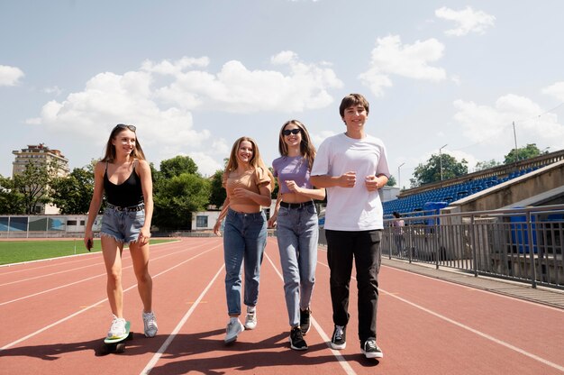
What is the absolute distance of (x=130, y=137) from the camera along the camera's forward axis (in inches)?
138

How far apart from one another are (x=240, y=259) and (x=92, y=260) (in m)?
12.6

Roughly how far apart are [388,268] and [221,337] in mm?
6882

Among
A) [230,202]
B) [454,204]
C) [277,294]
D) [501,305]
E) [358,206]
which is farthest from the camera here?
[454,204]

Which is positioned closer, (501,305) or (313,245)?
(313,245)

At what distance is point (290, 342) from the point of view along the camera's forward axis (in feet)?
10.4

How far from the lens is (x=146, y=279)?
141 inches

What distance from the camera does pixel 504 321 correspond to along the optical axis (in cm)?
389

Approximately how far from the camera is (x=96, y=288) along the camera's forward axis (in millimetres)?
7020

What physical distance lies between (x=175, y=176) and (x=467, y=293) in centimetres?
6582

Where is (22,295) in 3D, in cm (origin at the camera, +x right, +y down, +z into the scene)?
(-456, 189, 641)

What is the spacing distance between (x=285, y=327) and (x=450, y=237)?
580 cm

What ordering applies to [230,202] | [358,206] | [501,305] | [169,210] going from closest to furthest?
1. [358,206]
2. [230,202]
3. [501,305]
4. [169,210]

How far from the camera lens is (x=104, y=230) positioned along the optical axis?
3.32m

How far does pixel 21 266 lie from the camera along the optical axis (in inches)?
460

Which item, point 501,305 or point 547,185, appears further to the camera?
point 547,185

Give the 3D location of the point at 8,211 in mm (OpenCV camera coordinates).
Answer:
(-48645, 4247, 64938)

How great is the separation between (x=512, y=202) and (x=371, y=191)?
11466 mm

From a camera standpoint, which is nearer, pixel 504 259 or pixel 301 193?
pixel 301 193

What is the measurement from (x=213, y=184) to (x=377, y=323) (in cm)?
7251

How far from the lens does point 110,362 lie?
112 inches

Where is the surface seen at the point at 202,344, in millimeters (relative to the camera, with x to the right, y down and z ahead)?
(-720, 1419, 3295)

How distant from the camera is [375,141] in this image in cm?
314
